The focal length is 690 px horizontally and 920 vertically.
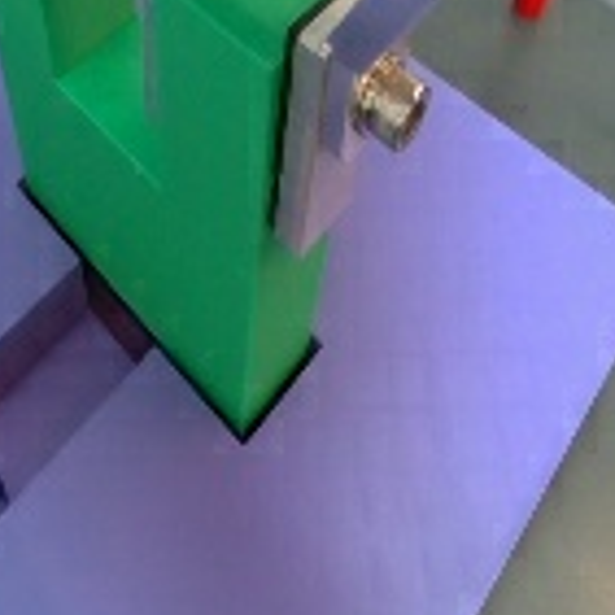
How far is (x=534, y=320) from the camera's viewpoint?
213mm

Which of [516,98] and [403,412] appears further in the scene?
[516,98]

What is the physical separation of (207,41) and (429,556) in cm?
11.1

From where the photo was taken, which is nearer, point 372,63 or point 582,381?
point 372,63

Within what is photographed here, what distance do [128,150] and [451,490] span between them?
106 millimetres

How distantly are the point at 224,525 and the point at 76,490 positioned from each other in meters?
0.039

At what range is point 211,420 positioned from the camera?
18.6 cm

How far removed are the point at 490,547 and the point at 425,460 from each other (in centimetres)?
2.2

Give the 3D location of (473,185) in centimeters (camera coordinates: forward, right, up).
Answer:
(23.6, 5.4, 3.0)

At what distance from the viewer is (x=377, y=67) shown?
112mm

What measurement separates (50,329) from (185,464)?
0.061 metres

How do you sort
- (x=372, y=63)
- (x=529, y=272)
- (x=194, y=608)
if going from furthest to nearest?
(x=529, y=272)
(x=194, y=608)
(x=372, y=63)

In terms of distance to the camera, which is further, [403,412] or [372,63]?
[403,412]

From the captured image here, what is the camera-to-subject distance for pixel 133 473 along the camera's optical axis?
177mm

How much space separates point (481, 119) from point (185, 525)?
0.151 meters

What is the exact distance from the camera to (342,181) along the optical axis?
0.458ft

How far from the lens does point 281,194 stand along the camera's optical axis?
0.135 m

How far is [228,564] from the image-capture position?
0.170 metres

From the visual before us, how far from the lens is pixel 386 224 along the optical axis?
0.224 meters

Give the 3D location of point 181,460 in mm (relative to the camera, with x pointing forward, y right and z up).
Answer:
(180, -34, -31)

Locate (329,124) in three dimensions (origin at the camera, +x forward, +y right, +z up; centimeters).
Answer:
(11.8, 0.3, 2.3)

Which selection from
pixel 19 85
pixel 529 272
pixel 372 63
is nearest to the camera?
pixel 372 63

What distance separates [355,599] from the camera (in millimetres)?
170
